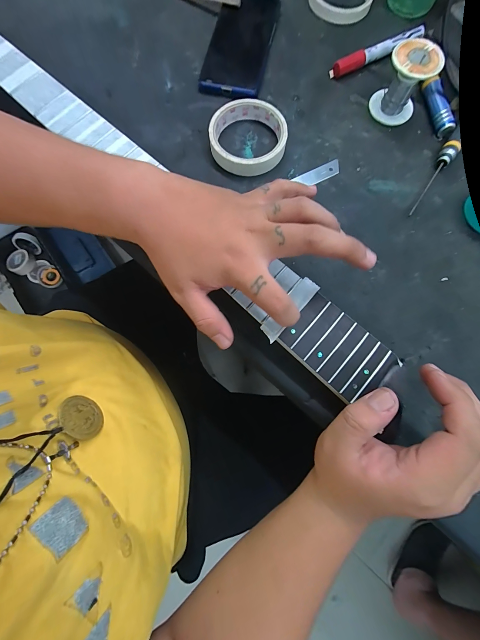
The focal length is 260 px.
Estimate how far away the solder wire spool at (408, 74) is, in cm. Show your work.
Edges: (430, 40), (376, 121)
Physical span across the view ≈ 11.4 cm
Span in the image = √((430 - 376)² + (121 - 40)²) = 97 px
Depth = focal length × physical span / span in the image = 260 × 11.4 / 97 = 30.6 cm
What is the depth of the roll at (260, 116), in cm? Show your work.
Edges: (208, 135), (288, 135)
Physical span across the view ≈ 9.5 cm
Span in the image = 288 - 208 = 80 px
Depth = focal length × physical span / span in the image = 260 × 9.5 / 80 = 30.9 cm
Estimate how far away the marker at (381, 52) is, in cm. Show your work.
Edges: (328, 73), (425, 30)
Physical span across the view ≈ 13.8 cm
Span in the image = √((425 - 328)² + (73 - 30)²) = 106 px
Depth = focal length × physical span / span in the image = 260 × 13.8 / 106 = 33.8 cm
